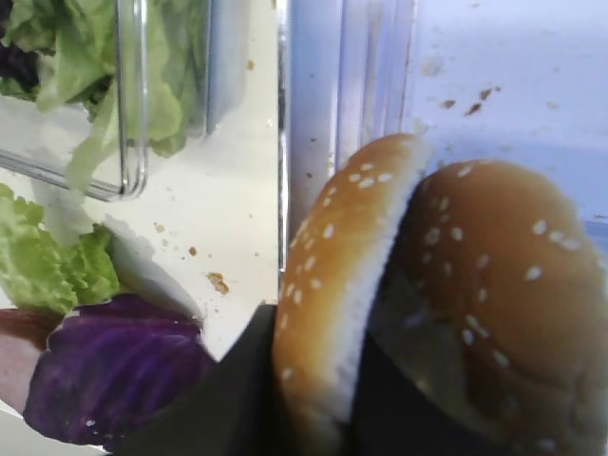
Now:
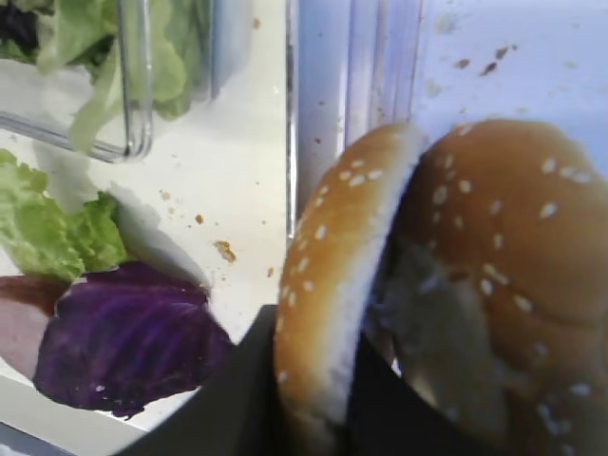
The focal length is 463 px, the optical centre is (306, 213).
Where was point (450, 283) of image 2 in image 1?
[434, 325]
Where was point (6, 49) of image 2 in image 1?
[7, 87]
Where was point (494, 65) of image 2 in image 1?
[478, 105]
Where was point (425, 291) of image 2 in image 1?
[410, 325]
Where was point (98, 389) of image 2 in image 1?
[88, 423]
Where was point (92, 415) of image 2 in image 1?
[82, 450]
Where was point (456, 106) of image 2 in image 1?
[443, 144]
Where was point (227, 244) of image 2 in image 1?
[220, 276]
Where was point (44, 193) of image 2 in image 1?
[39, 226]
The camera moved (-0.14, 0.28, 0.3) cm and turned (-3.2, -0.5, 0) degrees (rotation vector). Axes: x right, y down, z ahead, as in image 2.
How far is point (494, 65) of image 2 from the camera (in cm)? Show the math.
In image 1: (478, 105)
Lens distortion: small
Without the rotation = (478, 105) rotated by (3.2, 0.5, 0) degrees = (485, 77)
Parallax in y = 77 − 65 = 12 px
Pixels from centre = 77 − 213 = -136 px
Depth = (focal length × move down − pixels from centre × move ahead) ÷ parallax = (463 × 0.28 − (-136) × 0.3) ÷ 12 = (129.64 − (-40.8)) ÷ 12 = 170.44 ÷ 12 = 14.2 cm
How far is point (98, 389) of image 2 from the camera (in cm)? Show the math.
In image 1: (88, 423)
Lens distortion: small
Without the rotation = (88, 423) rotated by (3.2, 0.5, 0) degrees = (98, 392)
Parallax in y = 392 − 389 = 3 px, too small to triangulate
Estimated depth ≈ 20.1 cm
